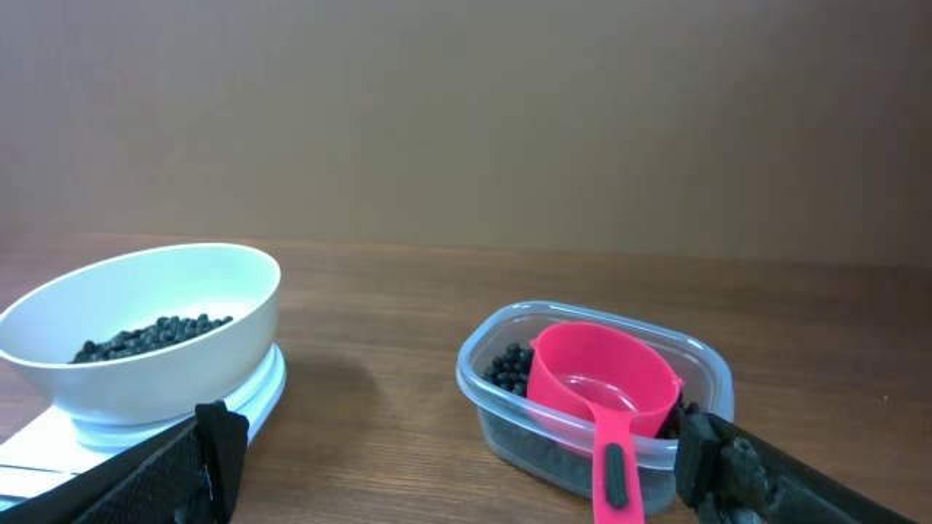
How far must I push the gripper forward so the fingertips line up with the bowl seen at (x=146, y=315)? Answer in inches.

10.1

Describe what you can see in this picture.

A white bowl holding small dark beads sits on a white scale-like base at the left of a brown wooden surface, and a clear plastic container with more dark beads and a pink scoop is to the right, with dark gripper fingers at the bottom edges.

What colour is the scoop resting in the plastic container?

The scoop is bright pink.

How much left-right adjustment before the fingers are lined up with the bowl seen at (x=146, y=315)? Answer in inches.

left: 10.2

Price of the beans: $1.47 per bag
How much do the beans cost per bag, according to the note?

$1.47 per bag

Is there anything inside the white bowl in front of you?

Yes, small dark beads.

